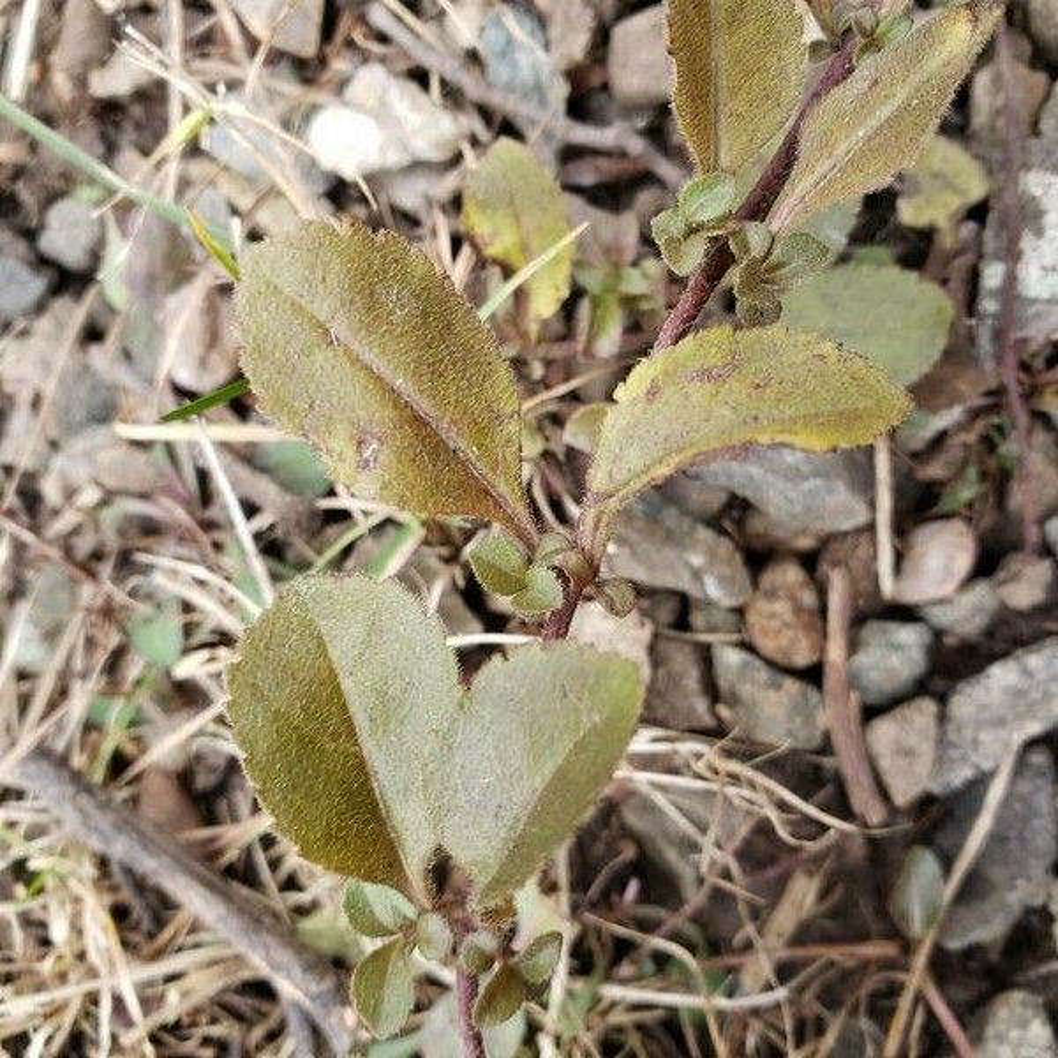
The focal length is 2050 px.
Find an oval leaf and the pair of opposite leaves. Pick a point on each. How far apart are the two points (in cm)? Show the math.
Oval leaf: at (736, 408), depth: about 13.4 cm
Pair of opposite leaves: at (420, 739), depth: about 14.0 cm
Difference in the image plane: about 3.1 cm
Depth difference = 14.0 - 13.4 = 0.6 cm
Straight-line distance = sqrt(difference in the image plane^2 + depth difference^2) = sqrt(3.1^2 + 0.6^2) = 3.2 cm
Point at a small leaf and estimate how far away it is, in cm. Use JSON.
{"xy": [385, 371], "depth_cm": 14.5}
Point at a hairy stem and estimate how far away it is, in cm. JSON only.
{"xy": [753, 207], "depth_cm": 14.8}
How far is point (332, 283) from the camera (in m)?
0.143
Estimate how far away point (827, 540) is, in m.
0.185
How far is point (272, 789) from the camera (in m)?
0.140
